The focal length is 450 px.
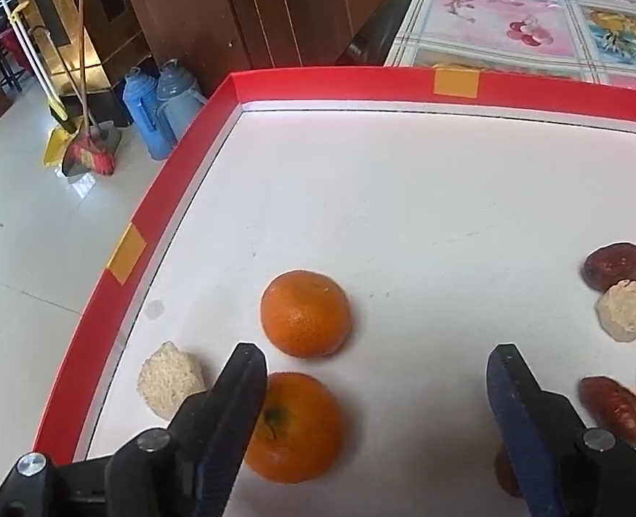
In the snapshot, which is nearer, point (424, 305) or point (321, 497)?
point (321, 497)

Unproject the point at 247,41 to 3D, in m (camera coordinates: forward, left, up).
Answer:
(1.346, 0.250, 0.707)

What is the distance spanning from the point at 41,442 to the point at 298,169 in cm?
17.2

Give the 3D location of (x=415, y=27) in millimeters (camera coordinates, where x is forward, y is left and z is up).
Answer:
(315, -73, 182)

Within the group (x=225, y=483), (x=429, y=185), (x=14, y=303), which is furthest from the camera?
(x=14, y=303)

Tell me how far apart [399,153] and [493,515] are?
0.170 m

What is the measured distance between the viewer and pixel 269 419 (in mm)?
118

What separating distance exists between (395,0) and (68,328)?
4.234 ft

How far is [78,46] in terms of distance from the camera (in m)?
1.553

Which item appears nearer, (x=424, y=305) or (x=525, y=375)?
(x=525, y=375)

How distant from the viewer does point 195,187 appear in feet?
0.748

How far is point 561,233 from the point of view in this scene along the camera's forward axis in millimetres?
174

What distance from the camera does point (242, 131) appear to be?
25.2 centimetres

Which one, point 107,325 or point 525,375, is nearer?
point 525,375

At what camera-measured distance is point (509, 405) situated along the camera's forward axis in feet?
0.301

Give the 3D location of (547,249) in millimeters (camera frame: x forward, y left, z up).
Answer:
(170, -96, 3)

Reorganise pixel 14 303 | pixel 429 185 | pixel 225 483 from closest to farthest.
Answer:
1. pixel 225 483
2. pixel 429 185
3. pixel 14 303

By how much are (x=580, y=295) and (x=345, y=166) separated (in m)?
0.127

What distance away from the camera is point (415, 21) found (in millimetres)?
322

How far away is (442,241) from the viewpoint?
7.19 inches

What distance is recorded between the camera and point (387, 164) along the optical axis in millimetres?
216

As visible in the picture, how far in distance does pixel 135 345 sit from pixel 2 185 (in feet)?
7.931

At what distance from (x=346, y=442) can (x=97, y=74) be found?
2020 mm
